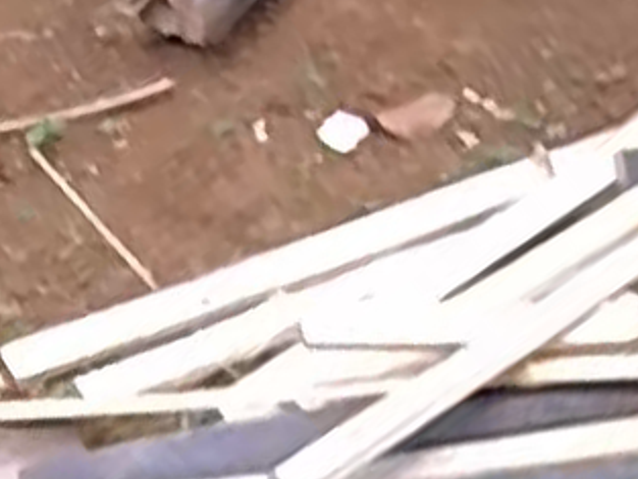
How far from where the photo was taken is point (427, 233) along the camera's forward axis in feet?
3.78

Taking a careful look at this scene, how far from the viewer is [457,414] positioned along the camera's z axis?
929 mm

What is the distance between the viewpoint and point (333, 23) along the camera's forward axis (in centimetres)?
140.4

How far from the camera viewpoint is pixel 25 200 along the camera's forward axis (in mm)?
1208

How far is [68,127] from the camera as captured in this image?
50.36 inches

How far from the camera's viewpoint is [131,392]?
40.08 inches

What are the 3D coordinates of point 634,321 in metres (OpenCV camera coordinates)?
(0.215, 0.054, 0.975)

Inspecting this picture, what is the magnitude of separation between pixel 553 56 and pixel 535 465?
615 mm

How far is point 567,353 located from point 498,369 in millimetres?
72

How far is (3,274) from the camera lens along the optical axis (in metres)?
1.12

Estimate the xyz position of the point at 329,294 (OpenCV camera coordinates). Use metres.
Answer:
(0.007, 0.043, 1.101)

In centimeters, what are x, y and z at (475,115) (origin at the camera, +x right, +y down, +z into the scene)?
(15.1, -12.2, 134.8)

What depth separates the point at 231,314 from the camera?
108.7cm

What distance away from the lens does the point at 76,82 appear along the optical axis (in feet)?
4.35
